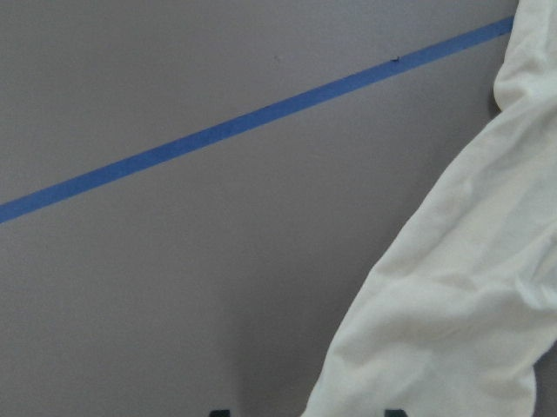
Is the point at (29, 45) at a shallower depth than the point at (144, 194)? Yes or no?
No
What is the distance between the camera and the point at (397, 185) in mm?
About 202 millimeters
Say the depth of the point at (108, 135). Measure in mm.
About 217 millimeters
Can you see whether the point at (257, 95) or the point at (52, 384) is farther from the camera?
The point at (257, 95)
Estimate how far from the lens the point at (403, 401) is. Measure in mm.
About 159 millimeters
